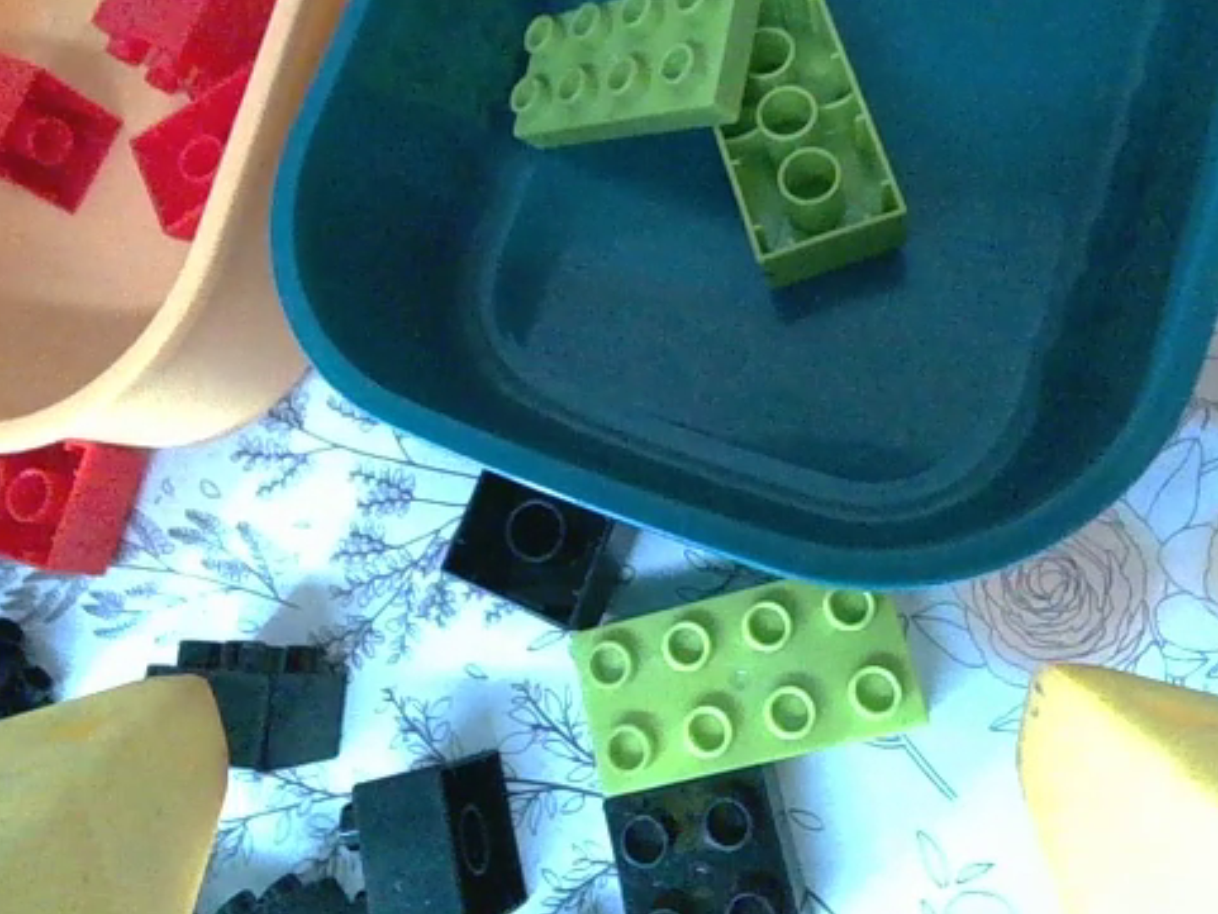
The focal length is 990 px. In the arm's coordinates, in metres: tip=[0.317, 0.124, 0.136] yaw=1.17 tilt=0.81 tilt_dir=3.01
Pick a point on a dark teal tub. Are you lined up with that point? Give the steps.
Dark teal tub: pixel (1110, 120)
Spot straight below the gripper: (766, 705)
Error right in the picture: about 0.081 m
Error up in the picture: about 0.119 m
Picture right, in the arm's axes = (cos(yaw), sin(yaw)) = (cos(1.17), sin(1.17)) = (0.390, 0.921)
Picture up, in the arm's axes = (-sin(yaw), cos(yaw)) = (-0.921, 0.390)
Move = error right * picture right + error up * picture up = 0.081 * (0.390, 0.921) + 0.119 * (-0.921, 0.390) = (-0.078, 0.121) m
Goal = tip + move = (0.317, 0.124) + (-0.078, 0.121) = (0.239, 0.245) m
Distance to move = sqrt((-0.078)^2 + 0.121^2) = 0.144 m
Lined up (within 0.02 m)? 0.144 >= 0.02, so no
